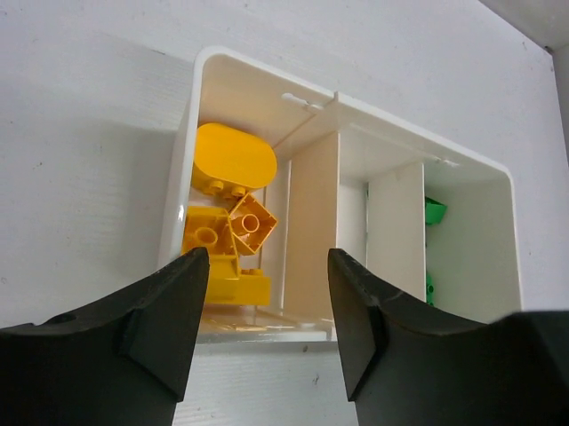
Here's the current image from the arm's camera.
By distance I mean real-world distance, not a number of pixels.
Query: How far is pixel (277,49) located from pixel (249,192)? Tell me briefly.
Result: Just about 14.9 cm.
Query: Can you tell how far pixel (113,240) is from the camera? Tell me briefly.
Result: Maybe 21.7 cm.
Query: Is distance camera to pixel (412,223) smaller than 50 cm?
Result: Yes
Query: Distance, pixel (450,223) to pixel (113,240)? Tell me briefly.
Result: Best guess: 29.4 cm.
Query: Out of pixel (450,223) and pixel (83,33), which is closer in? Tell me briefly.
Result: Pixel (83,33), it seems.
